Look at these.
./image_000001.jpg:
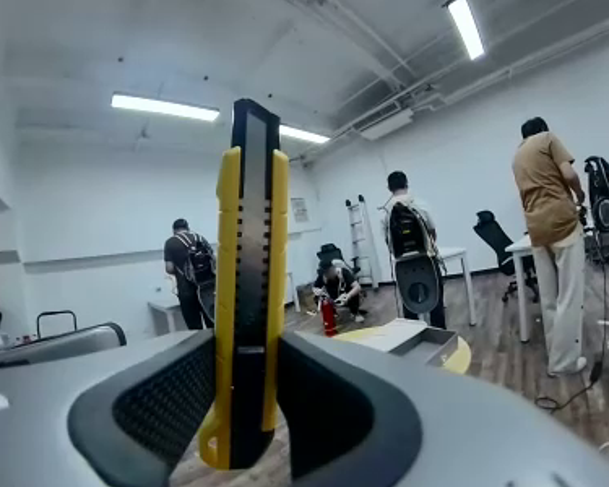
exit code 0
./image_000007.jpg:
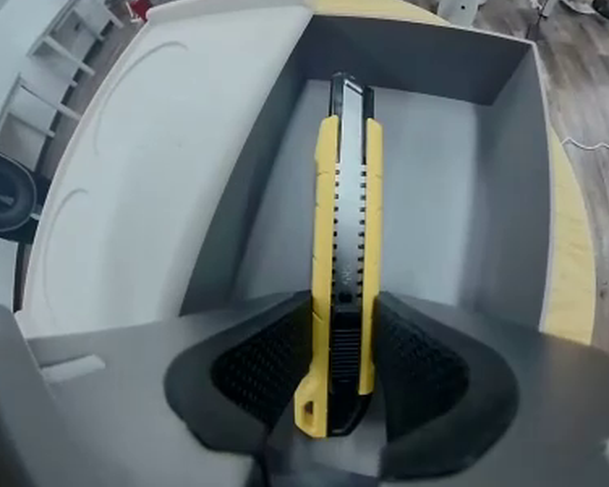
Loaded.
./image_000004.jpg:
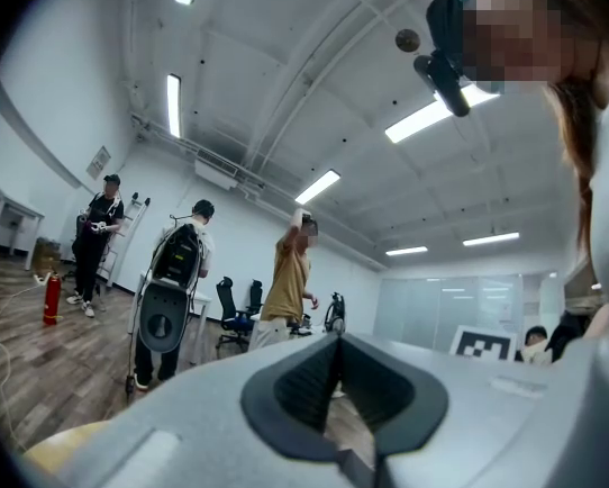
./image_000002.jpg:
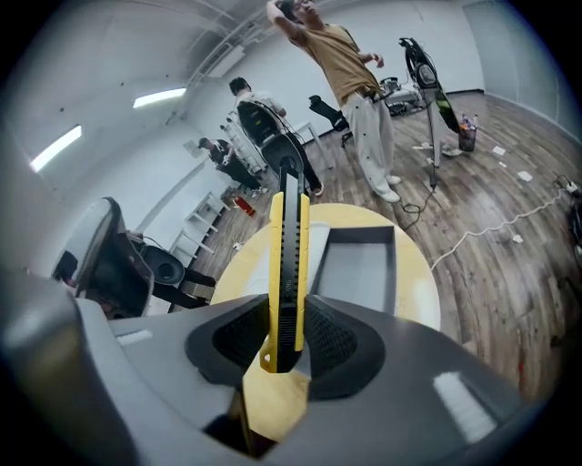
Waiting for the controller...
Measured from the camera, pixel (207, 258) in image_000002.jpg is 2.24 m away.
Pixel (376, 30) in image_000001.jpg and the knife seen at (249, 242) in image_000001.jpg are 3.40 m apart.
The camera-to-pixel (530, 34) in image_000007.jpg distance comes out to 0.50 m.
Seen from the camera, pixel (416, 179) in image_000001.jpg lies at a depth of 3.78 m.
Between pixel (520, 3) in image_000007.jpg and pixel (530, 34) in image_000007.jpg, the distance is 0.30 m.
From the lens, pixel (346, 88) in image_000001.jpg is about 3.25 m away.
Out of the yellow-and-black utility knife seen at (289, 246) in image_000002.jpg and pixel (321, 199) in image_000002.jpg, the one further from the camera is pixel (321, 199) in image_000002.jpg.
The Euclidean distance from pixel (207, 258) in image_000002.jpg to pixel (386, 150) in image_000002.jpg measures 2.84 m.
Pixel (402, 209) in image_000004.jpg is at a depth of 3.46 m.
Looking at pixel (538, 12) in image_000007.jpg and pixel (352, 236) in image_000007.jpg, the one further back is pixel (538, 12) in image_000007.jpg.
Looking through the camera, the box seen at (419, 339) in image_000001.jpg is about 0.74 m away.
